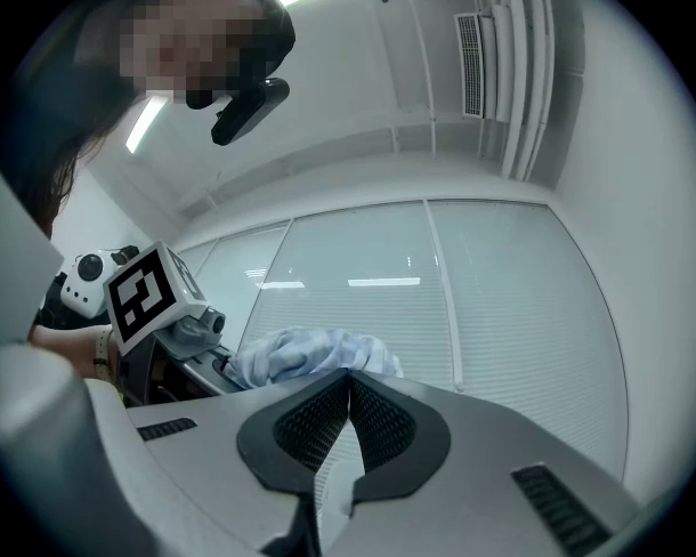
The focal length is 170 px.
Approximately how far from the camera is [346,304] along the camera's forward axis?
2.656ft

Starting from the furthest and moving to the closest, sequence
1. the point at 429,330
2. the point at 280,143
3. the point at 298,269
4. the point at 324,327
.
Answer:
the point at 280,143, the point at 298,269, the point at 324,327, the point at 429,330

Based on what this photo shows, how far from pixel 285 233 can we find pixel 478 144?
2.192 m

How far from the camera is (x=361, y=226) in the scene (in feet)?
3.661

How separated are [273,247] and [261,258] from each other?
0.124 metres

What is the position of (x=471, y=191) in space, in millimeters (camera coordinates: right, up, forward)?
(911, 651, 1035)

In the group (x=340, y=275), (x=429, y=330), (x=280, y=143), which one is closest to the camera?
(x=429, y=330)

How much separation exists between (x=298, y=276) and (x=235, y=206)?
2175 mm

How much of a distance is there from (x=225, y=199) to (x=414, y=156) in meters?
3.037

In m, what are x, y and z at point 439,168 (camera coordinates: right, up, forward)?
(0.839, 1.017, 1.321)

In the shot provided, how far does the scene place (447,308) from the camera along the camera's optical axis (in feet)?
2.173

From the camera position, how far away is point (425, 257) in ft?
2.765

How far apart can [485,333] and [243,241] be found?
6.215ft

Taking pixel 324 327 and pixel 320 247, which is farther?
pixel 320 247

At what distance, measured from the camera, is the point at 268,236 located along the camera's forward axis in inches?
54.24

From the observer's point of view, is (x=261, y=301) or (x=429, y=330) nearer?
(x=429, y=330)

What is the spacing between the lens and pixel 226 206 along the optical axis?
2.464 m

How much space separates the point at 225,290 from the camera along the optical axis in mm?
1141

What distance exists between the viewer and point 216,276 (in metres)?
1.294

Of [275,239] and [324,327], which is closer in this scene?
[324,327]

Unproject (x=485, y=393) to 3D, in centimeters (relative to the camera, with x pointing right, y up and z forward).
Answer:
(48.8, -40.4, 44.0)

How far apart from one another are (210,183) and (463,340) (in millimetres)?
3682

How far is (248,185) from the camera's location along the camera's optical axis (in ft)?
7.600
